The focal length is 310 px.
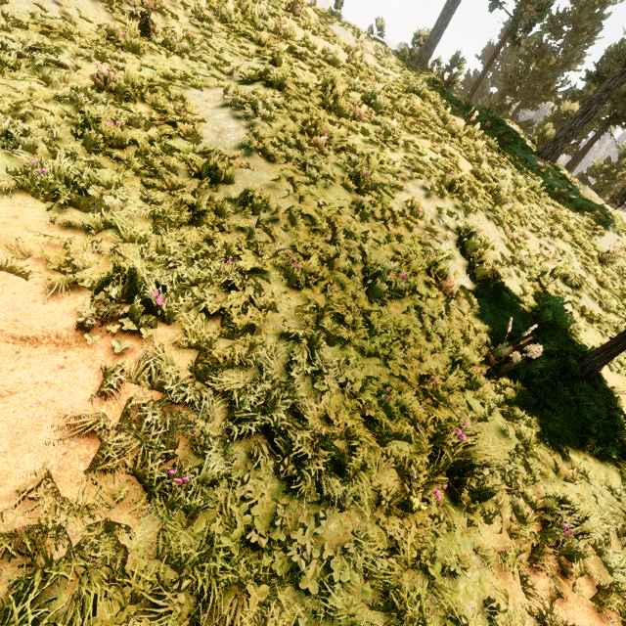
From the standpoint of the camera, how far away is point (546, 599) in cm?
257

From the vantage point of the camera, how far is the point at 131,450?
7.39 feet

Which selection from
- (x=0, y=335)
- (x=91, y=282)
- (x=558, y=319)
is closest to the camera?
(x=0, y=335)

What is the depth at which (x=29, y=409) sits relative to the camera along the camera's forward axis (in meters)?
2.14

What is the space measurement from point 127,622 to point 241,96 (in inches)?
260

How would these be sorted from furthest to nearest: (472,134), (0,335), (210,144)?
(472,134)
(210,144)
(0,335)

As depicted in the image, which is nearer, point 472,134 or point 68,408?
point 68,408

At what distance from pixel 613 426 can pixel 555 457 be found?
1535 millimetres

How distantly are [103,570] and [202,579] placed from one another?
0.58 m

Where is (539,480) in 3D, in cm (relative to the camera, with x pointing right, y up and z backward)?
(241, -179, -333)

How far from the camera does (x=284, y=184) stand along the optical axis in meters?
4.52

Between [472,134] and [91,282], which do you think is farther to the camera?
[472,134]

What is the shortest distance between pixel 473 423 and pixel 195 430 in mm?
2947

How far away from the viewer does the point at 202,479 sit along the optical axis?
2.16m

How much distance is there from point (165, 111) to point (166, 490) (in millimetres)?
5308

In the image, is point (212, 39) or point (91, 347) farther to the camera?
point (212, 39)

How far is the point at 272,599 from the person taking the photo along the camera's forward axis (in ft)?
6.61

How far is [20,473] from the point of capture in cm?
192

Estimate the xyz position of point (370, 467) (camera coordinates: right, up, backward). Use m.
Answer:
(0.47, -1.27, -2.59)

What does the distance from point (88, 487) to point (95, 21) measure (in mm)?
7650

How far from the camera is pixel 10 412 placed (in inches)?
82.1

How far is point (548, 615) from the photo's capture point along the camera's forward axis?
254 cm

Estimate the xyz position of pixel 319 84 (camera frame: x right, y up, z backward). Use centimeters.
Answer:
(14, 520, -712)
